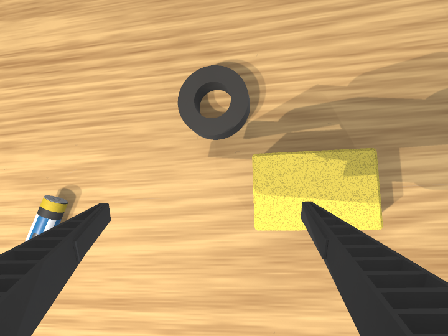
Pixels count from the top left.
depth reading for the sponge at 319,184: 204 millimetres
the battery at 47,215 ↔ the sponge at 319,184 distance: 235 millimetres
estimated depth of the battery at 47,215: 257 millimetres
spatial distance the spot at pixel 105,261 to the spot at pixel 205,136: 147 millimetres
the spot at pixel 134,220 depth value: 263 millimetres
camera depth of the spot at pixel 205,136: 249 millimetres
closer to camera (the spot at pixel 97,67 vs the spot at pixel 382,23): the spot at pixel 382,23
